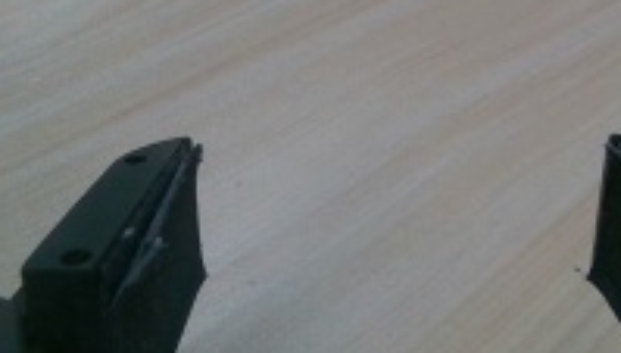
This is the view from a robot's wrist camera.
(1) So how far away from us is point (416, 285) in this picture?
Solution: 15.8cm.
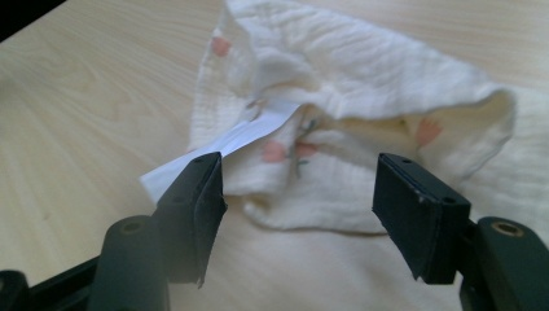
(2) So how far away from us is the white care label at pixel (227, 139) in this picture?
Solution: 16.3cm.
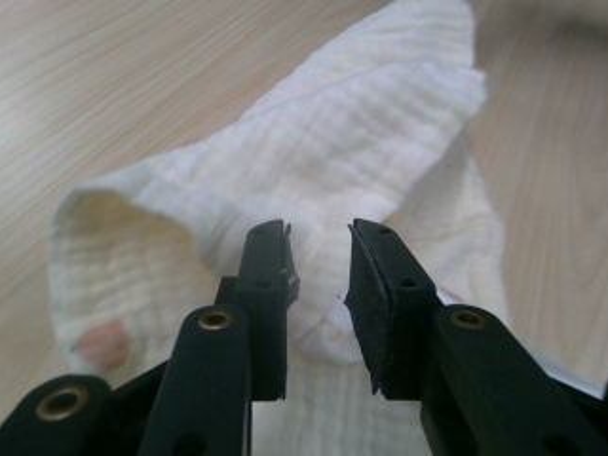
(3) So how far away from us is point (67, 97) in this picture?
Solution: 21.0cm.
